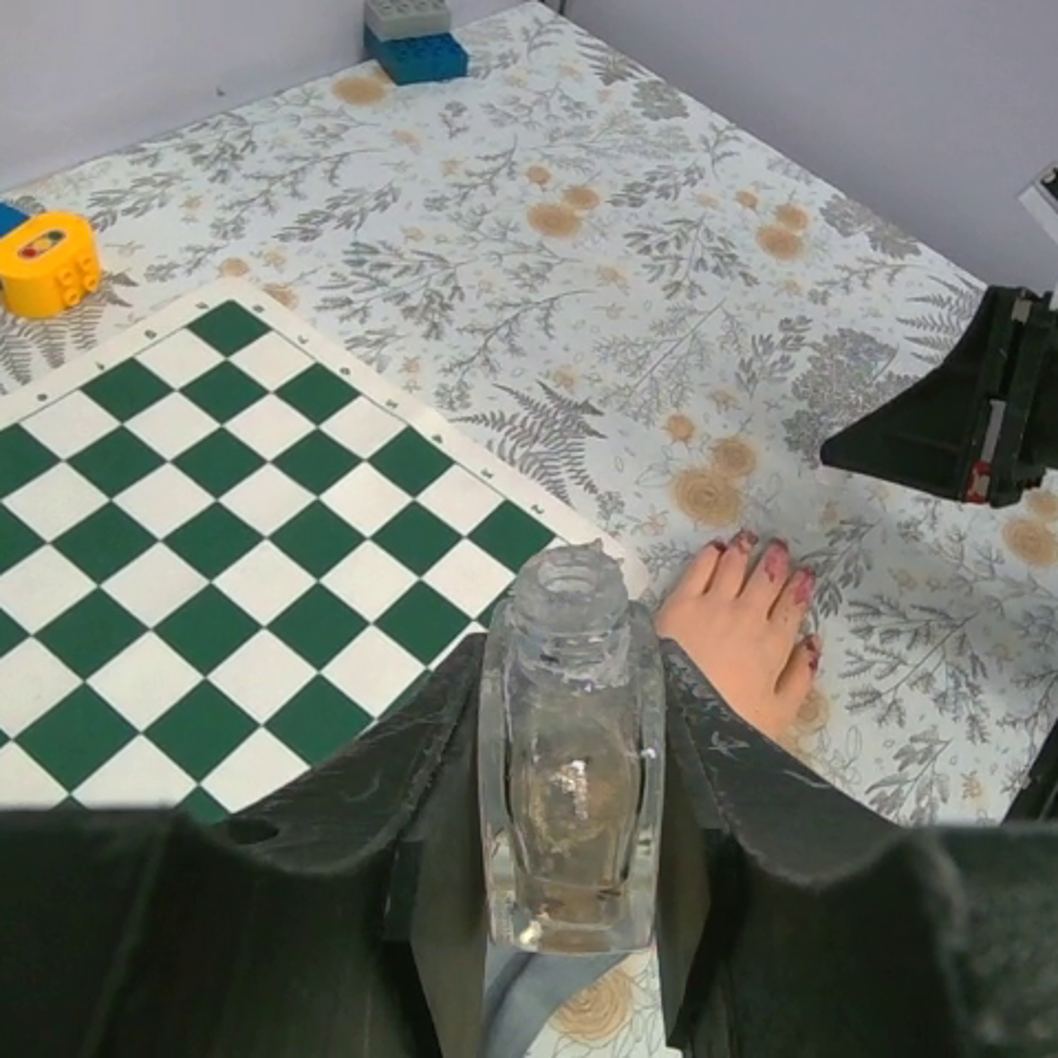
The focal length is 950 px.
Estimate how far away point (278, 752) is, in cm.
43.4
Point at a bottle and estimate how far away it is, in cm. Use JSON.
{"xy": [571, 688], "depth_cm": 10.3}
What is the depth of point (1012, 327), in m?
0.423
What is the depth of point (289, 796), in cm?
8.5
